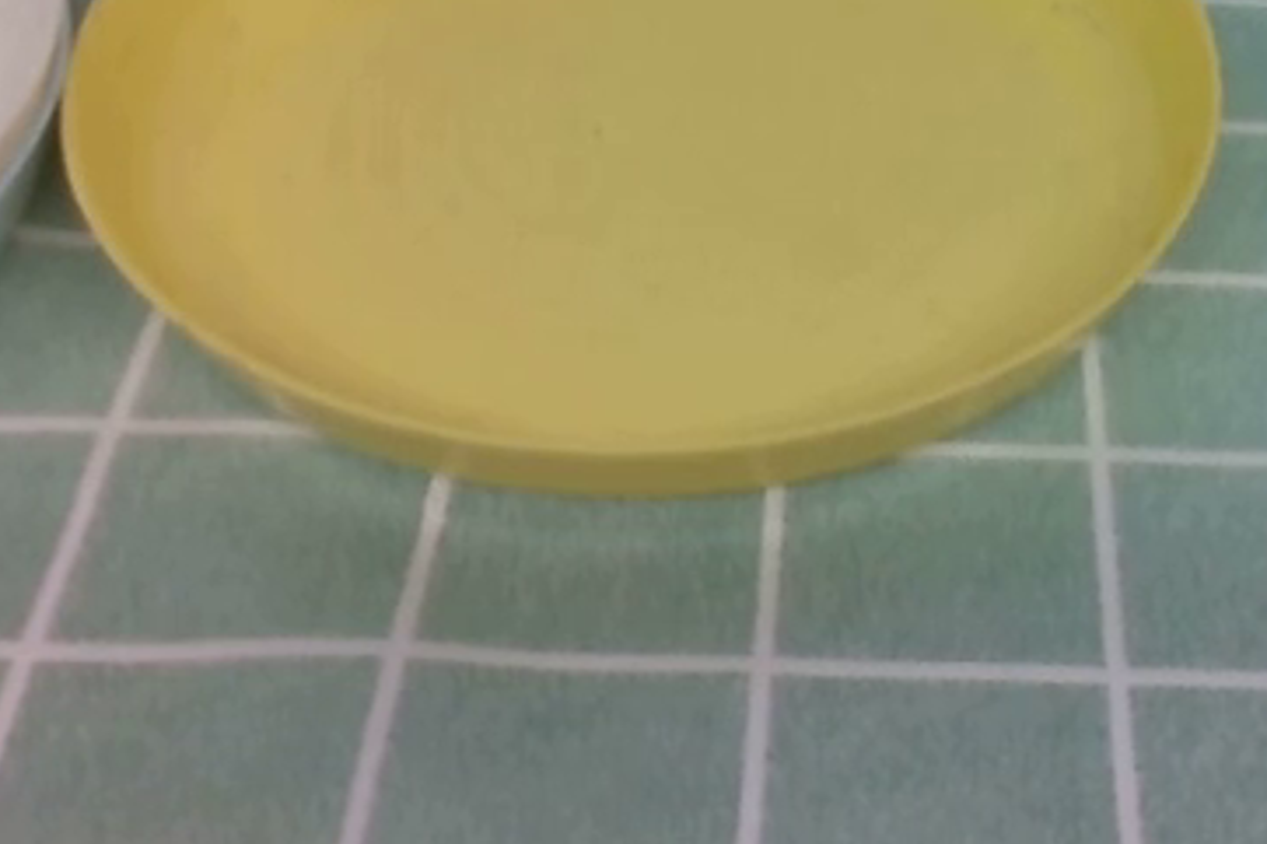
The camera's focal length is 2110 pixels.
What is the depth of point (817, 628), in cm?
30.6
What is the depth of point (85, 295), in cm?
34.4
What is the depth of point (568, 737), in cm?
29.0
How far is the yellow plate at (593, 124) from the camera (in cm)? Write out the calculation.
Real size ≈ 19.4 cm
Edges: (64, 126), (1216, 126)
Size in the image = 1216 − 64 = 1152 px
Distance from the camera = focal length × real size / size in the image = 2110 × 19.4 / 1152 = 35.5 cm
